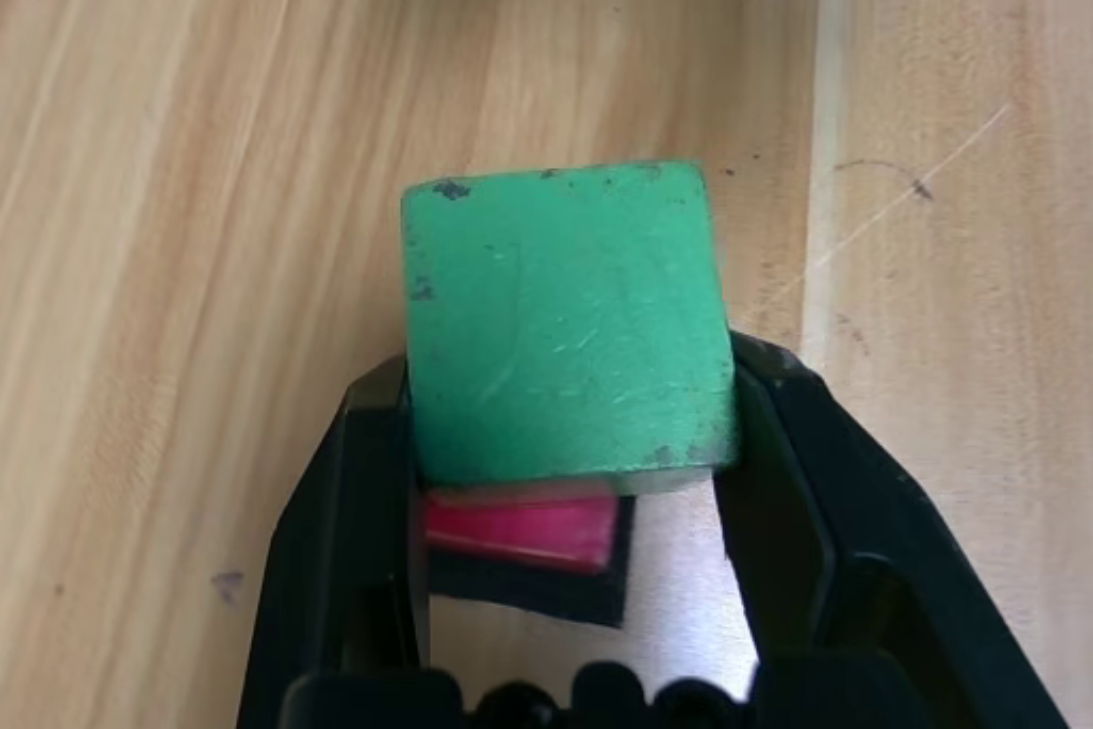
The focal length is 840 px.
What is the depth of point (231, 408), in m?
0.192
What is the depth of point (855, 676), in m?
0.060
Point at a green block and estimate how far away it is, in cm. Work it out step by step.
Location: (569, 357)
Endpoints: (409, 346), (725, 320)
Size in the image = √((725 − 409)² + (346 − 320)²) = 317 px
Actual size ≈ 4.1 cm
Distance = focal length × actual size / size in the image = 840 × 4.1 / 317 = 10.9 cm
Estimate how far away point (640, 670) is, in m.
0.168
